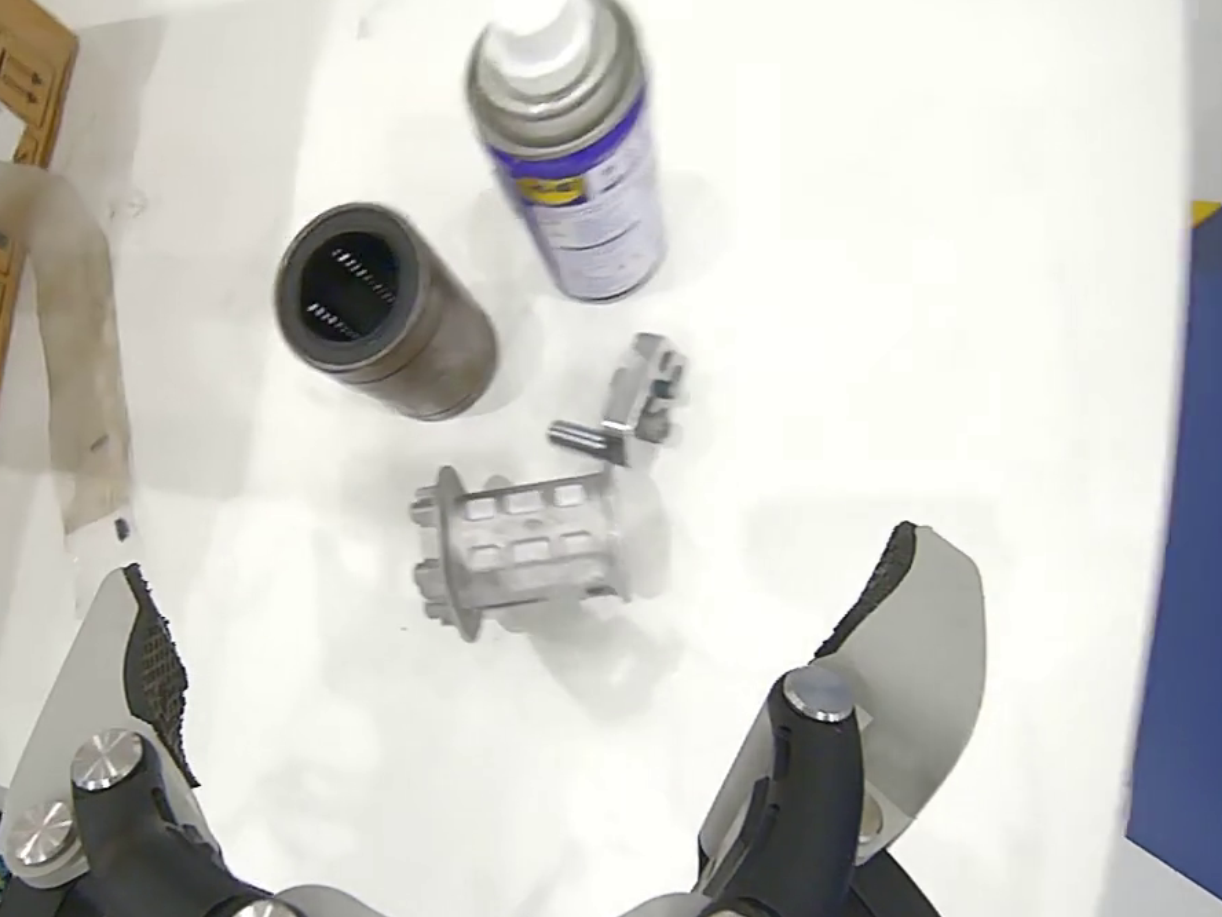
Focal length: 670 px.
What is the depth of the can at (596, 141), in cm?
16.5
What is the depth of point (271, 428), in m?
0.276
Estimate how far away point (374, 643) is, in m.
0.257
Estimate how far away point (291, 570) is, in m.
0.269
